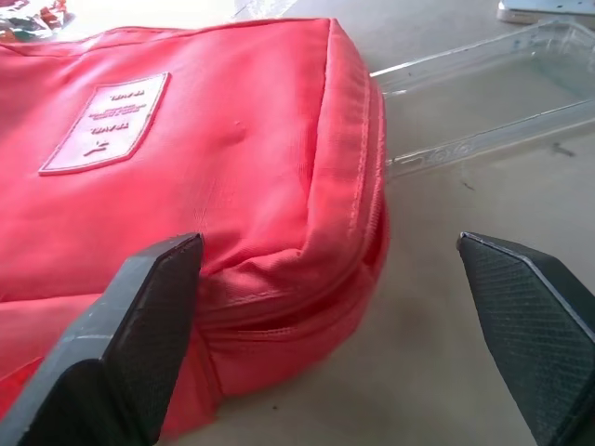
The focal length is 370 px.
**How far off is the point at (116, 239) from whoever took this picture? [millimetres] Roughly is fine. Answer in JSON.**
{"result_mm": 112}

**Tell me how far into the scene the point at (233, 41) sits, measured from the camera. [millimetres] Roughly is fine. Answer in JSON.**
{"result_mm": 182}

**Say which is more distant from the camera: the point at (580, 106) or the point at (130, 308). Answer in JSON.**
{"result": "point at (580, 106)"}

**For this image, is the point at (121, 243) less than 300 mm away from the camera? Answer in JSON.**
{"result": true}

**So how far away from us is the point at (277, 155) in this picture? [millimetres] Roughly is fine. Answer in JSON.**
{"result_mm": 120}

**distance from the point at (277, 155) to the point at (130, 308)? [millimetres] Roughly is fine. Answer in JSON.**
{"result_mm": 72}

**Camera-to-point at (220, 342) range? [millimetres] Roughly is fine. Answer in JSON.**
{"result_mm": 91}

